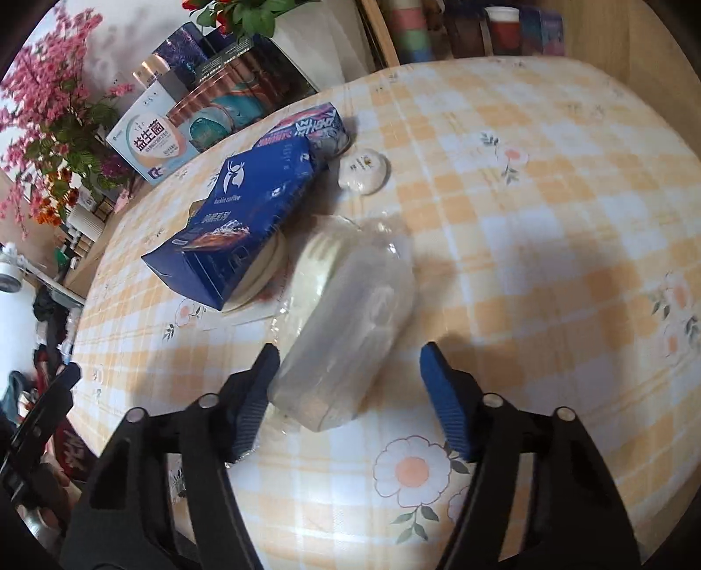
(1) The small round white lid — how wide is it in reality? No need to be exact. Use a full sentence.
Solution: For the small round white lid, the width is 4 cm.
